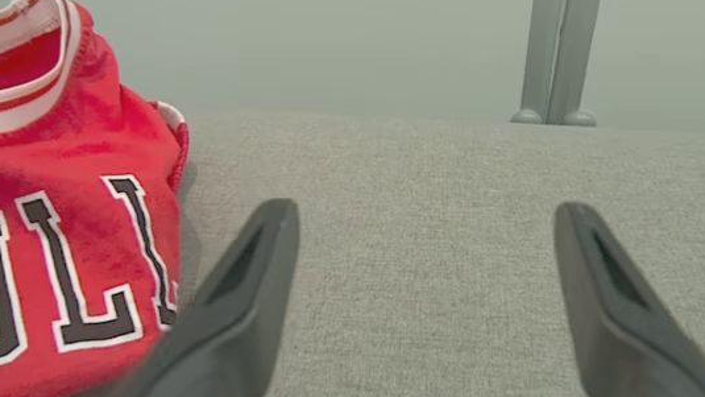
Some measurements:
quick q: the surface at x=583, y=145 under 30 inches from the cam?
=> Yes.
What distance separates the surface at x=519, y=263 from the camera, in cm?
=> Roughly 30.0 centimeters.
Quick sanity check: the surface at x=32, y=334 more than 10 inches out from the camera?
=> No.
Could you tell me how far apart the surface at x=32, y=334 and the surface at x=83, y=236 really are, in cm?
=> Roughly 3.8 centimeters.
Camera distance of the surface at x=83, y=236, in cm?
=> Roughly 22.7 centimeters.
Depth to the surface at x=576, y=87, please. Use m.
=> Roughly 0.750 meters.
